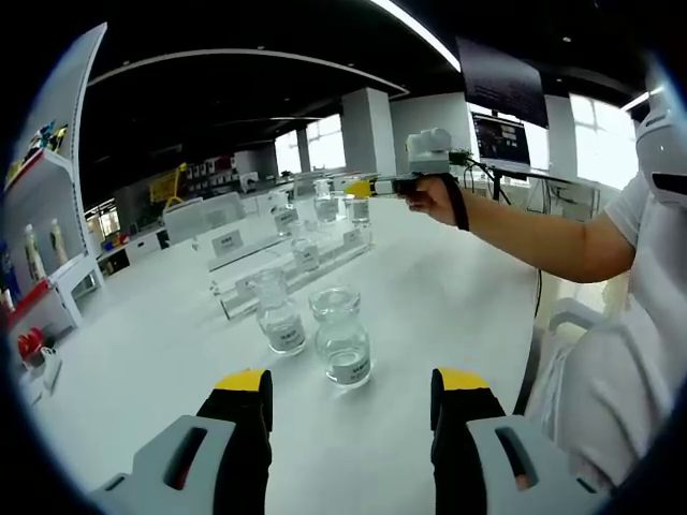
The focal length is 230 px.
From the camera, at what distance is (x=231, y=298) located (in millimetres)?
299

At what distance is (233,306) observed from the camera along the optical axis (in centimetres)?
30.4

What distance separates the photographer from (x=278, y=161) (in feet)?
17.67

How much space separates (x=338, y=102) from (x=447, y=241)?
204.05 inches

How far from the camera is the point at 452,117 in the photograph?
3.68 meters

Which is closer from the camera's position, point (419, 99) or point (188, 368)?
point (188, 368)

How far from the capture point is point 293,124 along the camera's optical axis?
517.1 cm

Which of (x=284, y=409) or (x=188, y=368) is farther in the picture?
(x=188, y=368)

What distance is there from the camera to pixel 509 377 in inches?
6.22

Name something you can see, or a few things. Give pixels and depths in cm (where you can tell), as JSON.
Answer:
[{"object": "white table", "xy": [451, 290], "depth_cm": 31.0}, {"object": "clear rack", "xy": [280, 255]}]

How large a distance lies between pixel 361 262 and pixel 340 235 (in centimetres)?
7.2

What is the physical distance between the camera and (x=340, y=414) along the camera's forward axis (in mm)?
160

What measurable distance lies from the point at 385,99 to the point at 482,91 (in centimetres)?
411.3

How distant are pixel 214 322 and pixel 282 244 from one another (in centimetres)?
17.8

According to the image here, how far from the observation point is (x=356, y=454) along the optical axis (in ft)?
0.41

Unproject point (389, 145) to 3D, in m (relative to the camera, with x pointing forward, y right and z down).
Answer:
(4.081, 0.750, -2.315)

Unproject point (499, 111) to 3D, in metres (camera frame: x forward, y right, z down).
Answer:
(0.653, 0.633, -0.642)

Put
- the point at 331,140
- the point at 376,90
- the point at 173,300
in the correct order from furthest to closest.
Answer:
the point at 331,140, the point at 376,90, the point at 173,300
